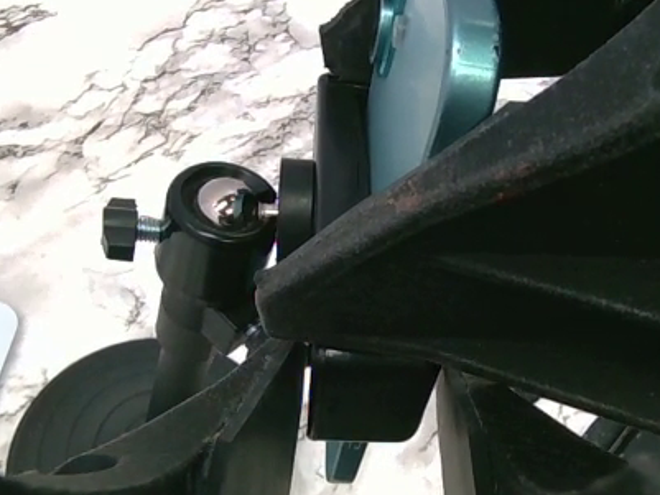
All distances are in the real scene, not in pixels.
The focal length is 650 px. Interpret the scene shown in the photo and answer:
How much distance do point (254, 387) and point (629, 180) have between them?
0.07 metres

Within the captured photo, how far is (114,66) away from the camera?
1.232ft

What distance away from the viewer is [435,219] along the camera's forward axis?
82 millimetres

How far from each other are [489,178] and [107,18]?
0.37 m

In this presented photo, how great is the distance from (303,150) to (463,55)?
319 millimetres

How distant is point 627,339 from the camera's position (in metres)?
0.10

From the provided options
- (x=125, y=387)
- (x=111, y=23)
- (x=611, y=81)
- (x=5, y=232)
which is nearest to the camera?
(x=611, y=81)

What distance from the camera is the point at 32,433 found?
277 millimetres

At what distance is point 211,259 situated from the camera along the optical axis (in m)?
0.15

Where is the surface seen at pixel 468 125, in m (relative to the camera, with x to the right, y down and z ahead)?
(0.018, -0.016, 0.083)

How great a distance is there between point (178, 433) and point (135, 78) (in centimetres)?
32.4

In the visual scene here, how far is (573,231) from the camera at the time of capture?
81 mm

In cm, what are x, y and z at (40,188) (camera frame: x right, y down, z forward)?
(-14.1, -2.9, 33.1)

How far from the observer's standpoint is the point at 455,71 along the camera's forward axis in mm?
80

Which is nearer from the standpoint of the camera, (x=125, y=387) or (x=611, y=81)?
(x=611, y=81)

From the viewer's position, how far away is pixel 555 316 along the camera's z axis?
0.307 ft

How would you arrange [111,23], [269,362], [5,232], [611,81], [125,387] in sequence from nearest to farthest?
[611,81] → [269,362] → [125,387] → [5,232] → [111,23]

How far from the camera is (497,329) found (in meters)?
0.10

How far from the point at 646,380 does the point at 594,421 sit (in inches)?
12.81

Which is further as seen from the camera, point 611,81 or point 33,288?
point 33,288

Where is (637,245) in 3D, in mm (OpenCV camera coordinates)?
(41, 0, 81)

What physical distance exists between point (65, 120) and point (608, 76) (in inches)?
13.17
